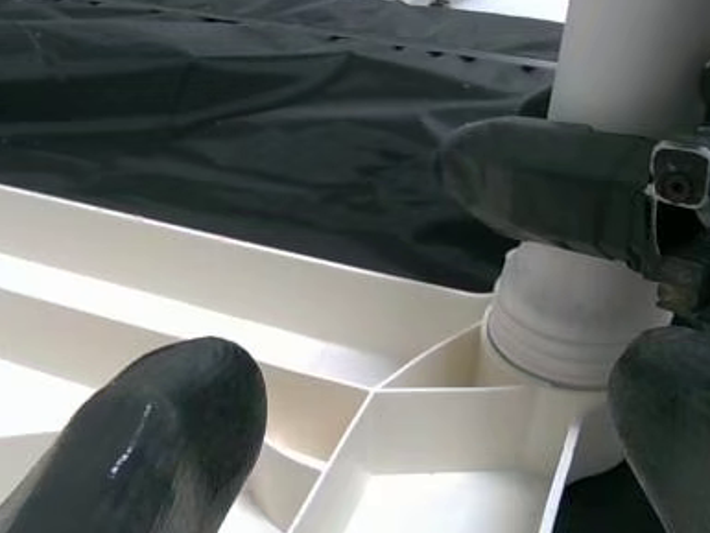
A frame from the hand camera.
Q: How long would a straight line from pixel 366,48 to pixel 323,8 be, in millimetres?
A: 97 mm
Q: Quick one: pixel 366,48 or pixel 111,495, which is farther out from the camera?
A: pixel 366,48
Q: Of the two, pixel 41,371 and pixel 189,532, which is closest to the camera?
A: pixel 189,532
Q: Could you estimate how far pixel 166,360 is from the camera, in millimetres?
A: 88 mm
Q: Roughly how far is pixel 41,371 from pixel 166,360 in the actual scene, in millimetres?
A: 163 mm
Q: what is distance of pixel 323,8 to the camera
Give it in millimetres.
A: 556 mm
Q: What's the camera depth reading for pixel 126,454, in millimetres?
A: 65 mm
